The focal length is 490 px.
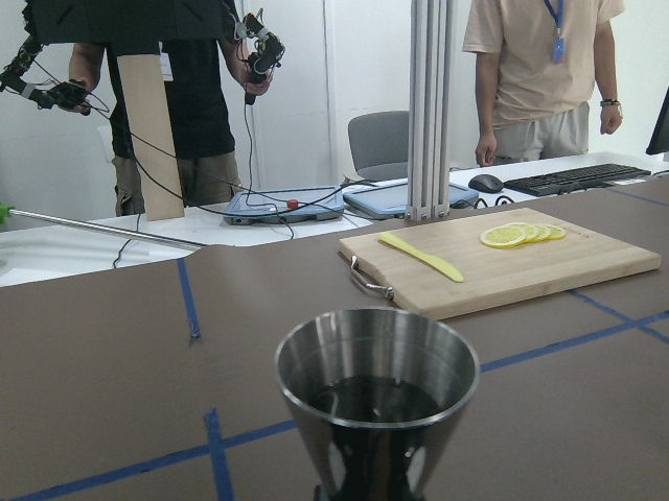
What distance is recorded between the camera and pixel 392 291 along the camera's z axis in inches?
21.13

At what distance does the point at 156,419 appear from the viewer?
377mm

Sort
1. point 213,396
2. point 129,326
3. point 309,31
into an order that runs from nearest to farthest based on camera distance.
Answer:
point 213,396 < point 129,326 < point 309,31

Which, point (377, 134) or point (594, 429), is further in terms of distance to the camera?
point (377, 134)

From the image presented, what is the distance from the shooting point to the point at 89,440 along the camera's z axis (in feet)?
1.171

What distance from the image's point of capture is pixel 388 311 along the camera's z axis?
0.234m

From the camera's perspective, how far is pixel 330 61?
101.58 inches

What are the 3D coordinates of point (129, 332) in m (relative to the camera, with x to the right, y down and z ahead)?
(-0.213, 0.082, 0.504)

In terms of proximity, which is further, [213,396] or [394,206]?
[394,206]

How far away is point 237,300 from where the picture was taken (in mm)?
562

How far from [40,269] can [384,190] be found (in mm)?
820

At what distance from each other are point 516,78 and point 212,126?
41.87 inches

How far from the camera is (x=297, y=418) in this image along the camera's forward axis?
0.194 metres

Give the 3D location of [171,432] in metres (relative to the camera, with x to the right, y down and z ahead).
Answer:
(-0.121, 0.134, 0.362)

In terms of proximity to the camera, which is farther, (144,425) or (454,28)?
(454,28)

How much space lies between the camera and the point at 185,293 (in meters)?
0.587

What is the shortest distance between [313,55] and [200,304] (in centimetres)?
226.3

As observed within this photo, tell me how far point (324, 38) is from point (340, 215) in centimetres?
170.5

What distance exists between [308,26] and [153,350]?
2.381 m

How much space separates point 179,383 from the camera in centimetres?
41.9

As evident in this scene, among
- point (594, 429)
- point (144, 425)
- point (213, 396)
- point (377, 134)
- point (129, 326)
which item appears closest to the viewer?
point (594, 429)

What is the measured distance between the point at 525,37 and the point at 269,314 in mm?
1523

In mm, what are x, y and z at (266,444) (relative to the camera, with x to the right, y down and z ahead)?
(-49, 136, 346)
